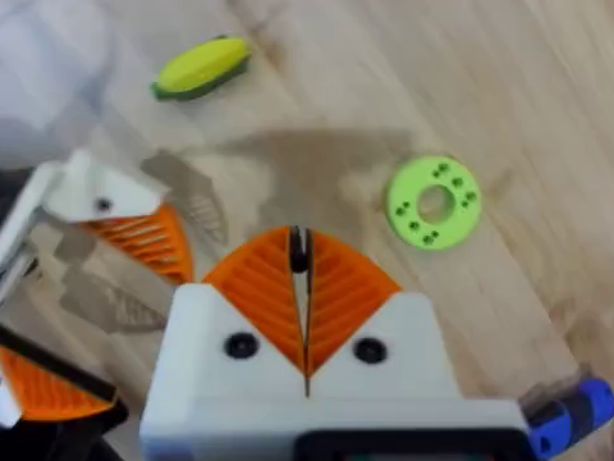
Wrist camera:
Need to know the nearer one: the point at (170,438) or the point at (212,104).
=> the point at (170,438)
Need to know the nearer one: the point at (165,159) or the point at (19,188).
=> the point at (19,188)
Measure the straight-line distance from the point at (404,237) to the point at (19,188).
=> roughly 31.8 cm
How far is the point at (328,117) from where the picture was taken?
=> roughly 43.7 cm
Looking at this photo, what's the depth of the point at (404,237)?
=> roughly 44.6 cm
